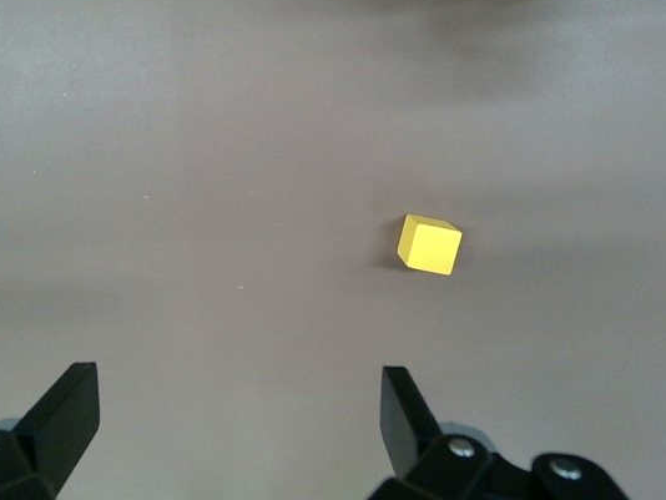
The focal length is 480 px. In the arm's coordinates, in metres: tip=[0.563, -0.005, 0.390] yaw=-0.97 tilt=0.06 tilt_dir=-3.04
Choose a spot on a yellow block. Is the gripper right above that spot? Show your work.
Yellow block: pixel (429, 241)
Spot straight below the gripper: (273, 195)
Error right in the picture ≈ 0.165 m
Error up in the picture ≈ -0.042 m
Picture right, in the arm's axes = (cos(yaw), sin(yaw)) = (cos(-0.97), sin(-0.97)) = (0.565, -0.825)
Picture up, in the arm's axes = (-sin(yaw), cos(yaw)) = (0.825, 0.565)
Move = error right * picture right + error up * picture up = 0.165 * (0.565, -0.825) + (-0.042) * (0.825, 0.565) = (0.059, -0.160) m
New position = tip + move = (0.563, -0.005) + (0.059, -0.160) = (0.622, -0.165) m
Length of the move = sqrt(0.059^2 + (-0.160)^2) = 0.171 m
Lined up (within 0.02 m)? 0.171 >= 0.02, so no
